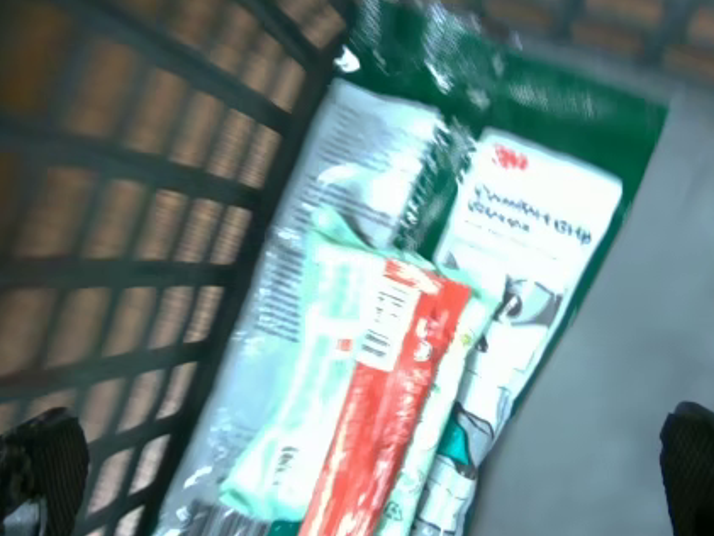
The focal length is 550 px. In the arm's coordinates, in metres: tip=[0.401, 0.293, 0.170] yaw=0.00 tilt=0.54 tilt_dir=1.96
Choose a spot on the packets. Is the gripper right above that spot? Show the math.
Packets: at (407, 362)
Spot straight below the gripper: (436, 346)
Error right in the picture ≈ -0.010 m
Error up in the picture ≈ -0.006 m
Picture right, in the arm's axes = (cos(yaw), sin(yaw)) = (cos(0.00), sin(0.00)) = (1.000, 0.000)
Picture up, in the arm's axes = (-sin(yaw), cos(yaw)) = (0.000, 1.000)
Move = error right × picture right + error up × picture up = -0.010 × (1.000, 0.000) + (-0.006) × (0.000, 1.000) = (-0.010, -0.006) m
Target = tip + move = (0.401, 0.293) + (-0.010, -0.006) = (0.391, 0.287) m
Length of the move = √((-0.010)² + (-0.006)²) = 0.012 m
Lined up (within 0.02 m)? 0.012 < 0.02, so yes
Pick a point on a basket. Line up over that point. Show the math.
Basket: at (87, 158)
Spot straight below the gripper: (436, 346)
Error right in the picture ≈ -0.090 m
Error up in the picture ≈ 0.058 m
Picture right, in the arm's axes = (cos(yaw), sin(yaw)) = (cos(0.00), sin(0.00)) = (1.000, 0.000)
Picture up, in the arm's axes = (-sin(yaw), cos(yaw)) = (0.000, 1.000)
Move = error right × picture right + error up × picture up = -0.090 × (1.000, 0.000) + 0.058 × (0.000, 1.000) = (-0.090, 0.058) m
Target = tip + move = (0.401, 0.293) + (-0.090, 0.058) = (0.311, 0.351) m
Length of the move = √((-0.090)² + 0.058²) = 0.107 m
Lined up already (within 0.02 m)? 0.107 ≥ 0.02, so no
